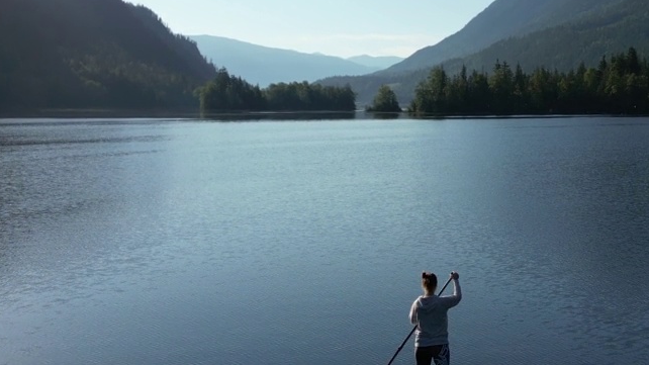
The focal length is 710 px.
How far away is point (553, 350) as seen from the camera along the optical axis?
20.6 meters

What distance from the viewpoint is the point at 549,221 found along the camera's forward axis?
1591 inches

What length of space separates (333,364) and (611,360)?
8.03 meters

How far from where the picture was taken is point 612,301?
81.5 ft

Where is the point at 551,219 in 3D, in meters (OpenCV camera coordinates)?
(13.57, 2.27, 41.00)

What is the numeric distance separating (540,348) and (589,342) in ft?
5.48

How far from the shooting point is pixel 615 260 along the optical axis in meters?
30.8

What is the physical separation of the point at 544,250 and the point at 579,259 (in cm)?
248

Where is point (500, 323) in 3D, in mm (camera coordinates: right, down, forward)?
(5990, 4772, 23546)

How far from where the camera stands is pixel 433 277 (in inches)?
633

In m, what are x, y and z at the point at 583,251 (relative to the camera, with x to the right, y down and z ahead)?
(12.45, 3.34, 32.75)

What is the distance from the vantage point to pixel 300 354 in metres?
22.0

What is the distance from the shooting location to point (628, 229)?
122ft

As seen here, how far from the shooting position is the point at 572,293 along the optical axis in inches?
1026

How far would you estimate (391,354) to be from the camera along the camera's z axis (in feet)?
71.1

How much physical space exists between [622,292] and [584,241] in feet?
30.4
